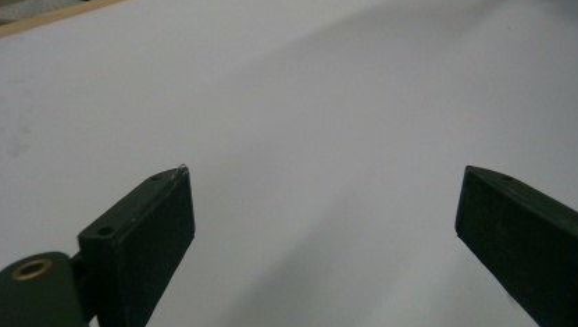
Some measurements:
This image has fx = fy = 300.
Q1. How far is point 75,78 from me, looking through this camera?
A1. 10.1 inches.

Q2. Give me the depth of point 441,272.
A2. 5.8 inches.

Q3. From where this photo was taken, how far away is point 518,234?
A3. 2.9 inches.

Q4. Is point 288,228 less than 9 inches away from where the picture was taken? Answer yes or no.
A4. Yes.

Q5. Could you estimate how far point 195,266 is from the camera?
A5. 6.0 inches.

